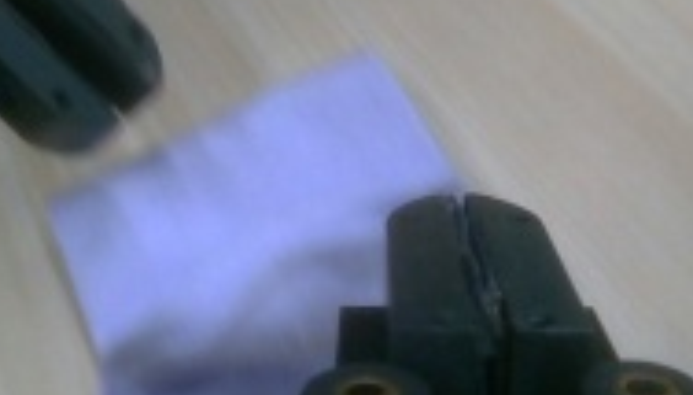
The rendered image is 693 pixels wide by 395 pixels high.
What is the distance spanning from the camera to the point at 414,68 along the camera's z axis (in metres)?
0.216

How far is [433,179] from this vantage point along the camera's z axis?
0.197 meters

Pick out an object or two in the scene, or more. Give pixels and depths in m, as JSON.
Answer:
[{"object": "cloth", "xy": [234, 249], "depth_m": 0.194}]

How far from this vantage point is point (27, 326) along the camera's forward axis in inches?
7.53

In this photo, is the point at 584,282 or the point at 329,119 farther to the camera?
the point at 329,119

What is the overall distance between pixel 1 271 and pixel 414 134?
4.24 inches

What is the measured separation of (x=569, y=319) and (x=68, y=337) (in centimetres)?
14.5

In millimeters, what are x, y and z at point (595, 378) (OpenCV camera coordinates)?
(21, 16, 68)

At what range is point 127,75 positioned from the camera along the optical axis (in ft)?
0.526

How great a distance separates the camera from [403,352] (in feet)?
0.247

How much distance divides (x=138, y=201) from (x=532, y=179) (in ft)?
0.323

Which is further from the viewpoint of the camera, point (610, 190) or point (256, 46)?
point (256, 46)

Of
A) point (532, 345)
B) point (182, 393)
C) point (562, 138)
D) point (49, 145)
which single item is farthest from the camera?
point (562, 138)

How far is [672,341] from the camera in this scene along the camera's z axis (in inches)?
6.66

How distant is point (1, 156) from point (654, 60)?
6.89 inches

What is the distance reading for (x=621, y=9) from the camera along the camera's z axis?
218mm

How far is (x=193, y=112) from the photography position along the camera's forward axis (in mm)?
217

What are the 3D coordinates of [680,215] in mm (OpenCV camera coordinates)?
(78, 4, 184)
